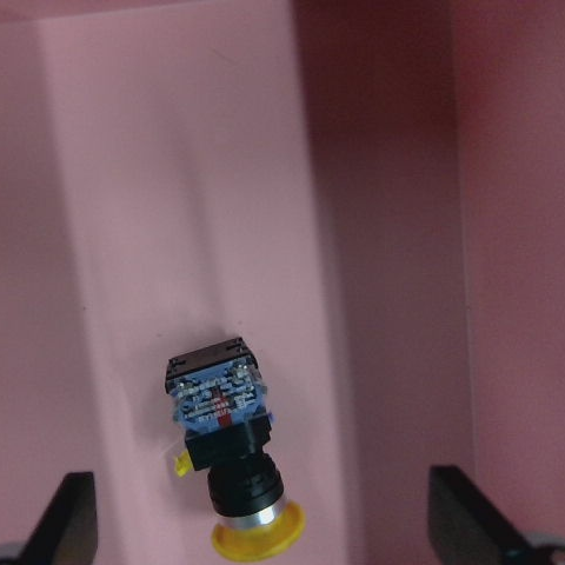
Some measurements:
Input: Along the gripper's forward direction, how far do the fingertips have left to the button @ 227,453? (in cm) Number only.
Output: 4
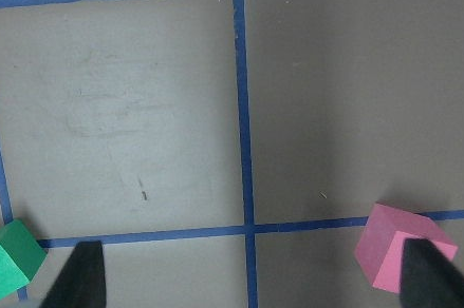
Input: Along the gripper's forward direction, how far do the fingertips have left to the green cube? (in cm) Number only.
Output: 26
